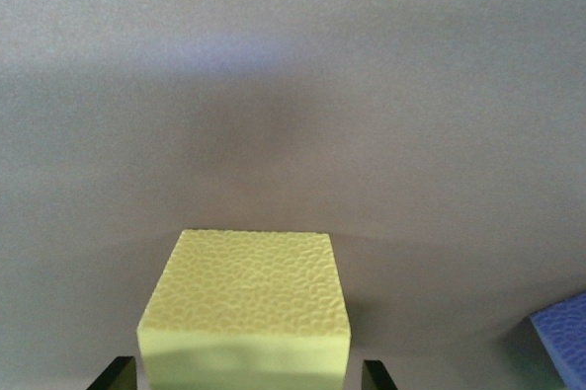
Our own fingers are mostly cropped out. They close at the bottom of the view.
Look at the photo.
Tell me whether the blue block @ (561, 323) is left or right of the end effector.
right
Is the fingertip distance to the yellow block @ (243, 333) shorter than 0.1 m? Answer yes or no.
Yes.
